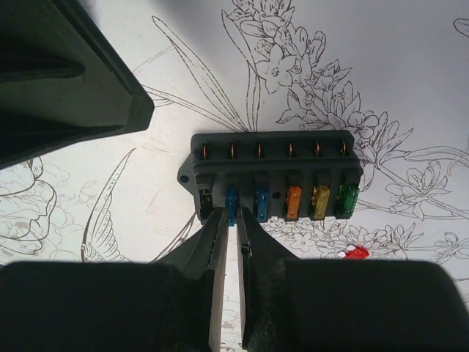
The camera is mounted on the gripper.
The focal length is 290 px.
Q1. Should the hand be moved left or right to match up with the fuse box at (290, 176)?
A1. That's right.

